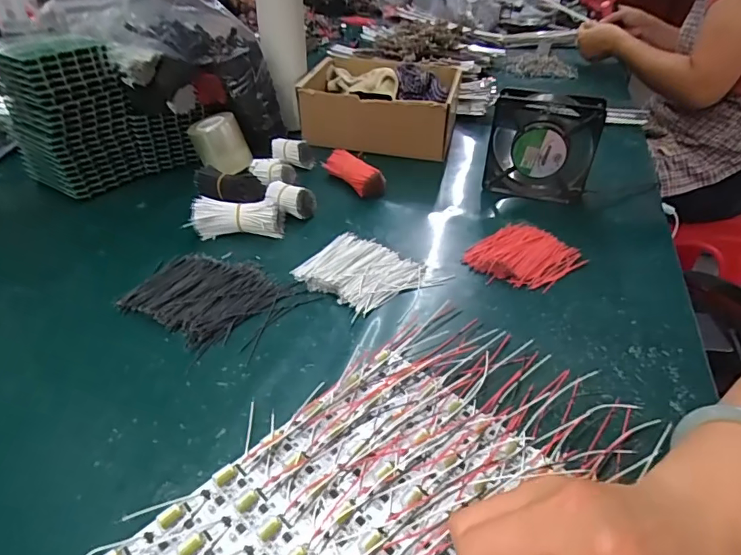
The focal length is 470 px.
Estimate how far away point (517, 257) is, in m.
0.466
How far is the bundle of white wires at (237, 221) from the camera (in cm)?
49.9
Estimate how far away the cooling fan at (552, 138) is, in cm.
56.3
